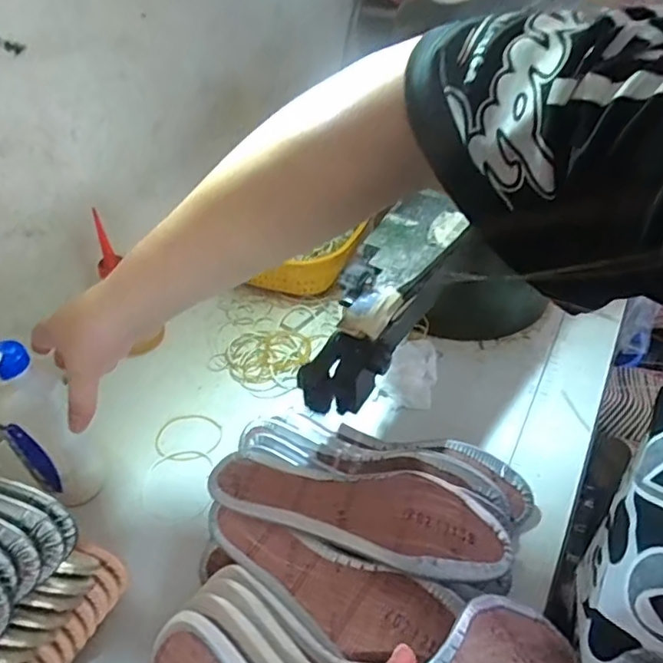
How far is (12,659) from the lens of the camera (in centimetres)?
32.4

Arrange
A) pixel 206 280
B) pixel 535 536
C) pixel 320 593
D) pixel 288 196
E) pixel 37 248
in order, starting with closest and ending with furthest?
pixel 288 196 → pixel 206 280 → pixel 320 593 → pixel 535 536 → pixel 37 248

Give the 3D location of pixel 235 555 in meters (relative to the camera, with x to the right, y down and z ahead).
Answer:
(-0.076, 0.175, 0.440)

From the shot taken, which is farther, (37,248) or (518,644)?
(37,248)

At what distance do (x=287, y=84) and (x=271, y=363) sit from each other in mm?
478

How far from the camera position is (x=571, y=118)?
0.23 metres

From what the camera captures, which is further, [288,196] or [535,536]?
[535,536]

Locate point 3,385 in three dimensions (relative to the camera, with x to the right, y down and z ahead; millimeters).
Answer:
(-246, 41, 420)

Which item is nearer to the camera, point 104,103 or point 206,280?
point 206,280

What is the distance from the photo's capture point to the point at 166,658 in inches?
15.90

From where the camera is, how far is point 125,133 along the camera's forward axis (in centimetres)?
60.2

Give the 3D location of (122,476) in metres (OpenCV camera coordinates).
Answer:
(-0.199, 0.139, 0.535)

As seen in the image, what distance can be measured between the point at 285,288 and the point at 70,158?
27.5 centimetres

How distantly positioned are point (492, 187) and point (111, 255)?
441 millimetres

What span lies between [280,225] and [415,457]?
24.3 cm

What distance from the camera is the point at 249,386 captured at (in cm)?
61.9

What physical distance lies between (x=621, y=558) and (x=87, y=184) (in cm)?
56.8

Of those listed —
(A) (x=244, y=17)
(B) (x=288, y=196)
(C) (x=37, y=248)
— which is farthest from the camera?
(A) (x=244, y=17)

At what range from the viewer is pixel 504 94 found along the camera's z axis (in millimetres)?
254

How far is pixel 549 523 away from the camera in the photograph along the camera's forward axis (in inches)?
19.29

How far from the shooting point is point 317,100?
0.32m

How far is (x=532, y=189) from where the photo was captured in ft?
0.84

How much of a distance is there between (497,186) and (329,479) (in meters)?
0.27
